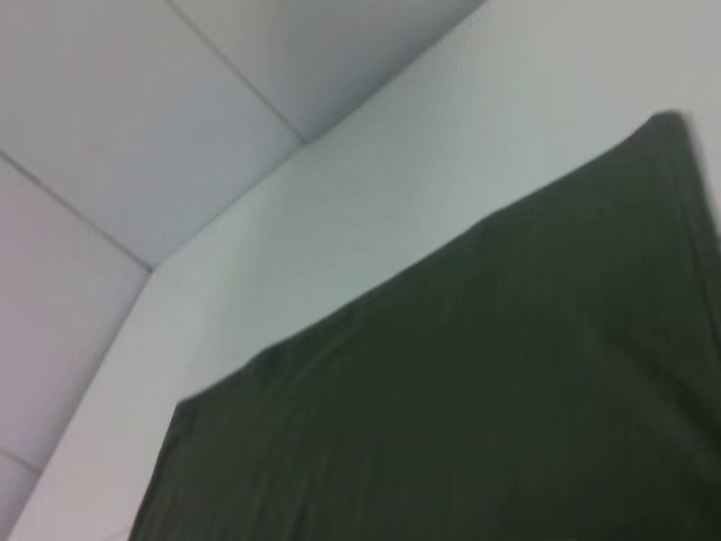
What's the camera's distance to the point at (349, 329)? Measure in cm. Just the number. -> 55.6
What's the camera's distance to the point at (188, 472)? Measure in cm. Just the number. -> 60.5
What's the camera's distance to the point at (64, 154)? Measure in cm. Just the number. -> 108.7
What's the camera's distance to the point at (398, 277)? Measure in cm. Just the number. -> 55.2
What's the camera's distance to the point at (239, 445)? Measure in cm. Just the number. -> 56.8
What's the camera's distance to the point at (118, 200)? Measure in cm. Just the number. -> 113.9
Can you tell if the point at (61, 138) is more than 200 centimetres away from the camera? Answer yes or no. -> no
